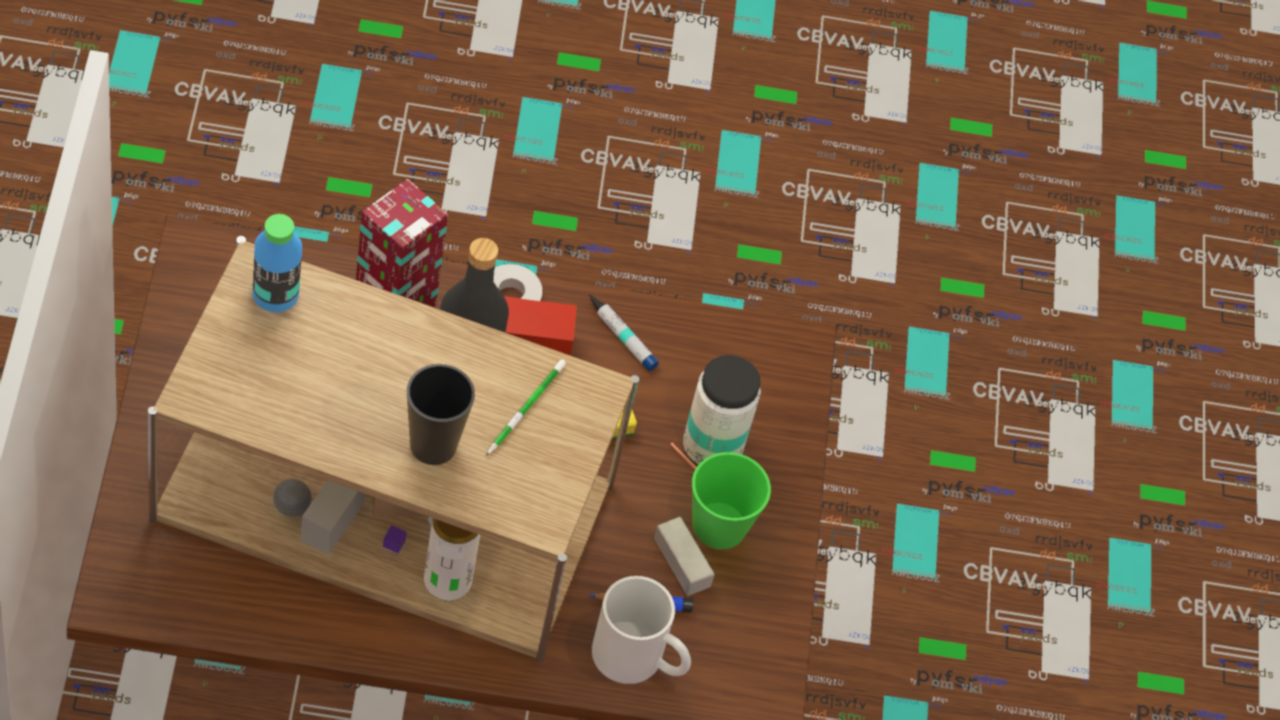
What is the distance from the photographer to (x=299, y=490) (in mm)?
3335

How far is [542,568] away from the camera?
3369 millimetres

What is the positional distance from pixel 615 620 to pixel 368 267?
0.491 metres

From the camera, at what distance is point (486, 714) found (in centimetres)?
394.7

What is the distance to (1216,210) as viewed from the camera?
4573mm

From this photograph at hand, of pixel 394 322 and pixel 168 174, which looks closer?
pixel 394 322

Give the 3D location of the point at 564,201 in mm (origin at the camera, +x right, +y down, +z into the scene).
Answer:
(-110, -232, 4421)

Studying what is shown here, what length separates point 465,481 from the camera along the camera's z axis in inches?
124.77

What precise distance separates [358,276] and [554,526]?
47.5cm

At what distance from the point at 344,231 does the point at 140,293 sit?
30.8 cm

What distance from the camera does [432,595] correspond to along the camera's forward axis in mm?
3332

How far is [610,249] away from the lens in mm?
4385

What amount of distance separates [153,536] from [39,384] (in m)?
0.222

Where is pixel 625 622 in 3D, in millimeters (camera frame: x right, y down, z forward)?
(-16, 291, 3356)

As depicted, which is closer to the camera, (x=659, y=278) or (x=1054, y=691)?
(x=1054, y=691)

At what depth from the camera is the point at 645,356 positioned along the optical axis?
354.1 centimetres

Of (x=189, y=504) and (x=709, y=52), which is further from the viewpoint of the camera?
(x=709, y=52)
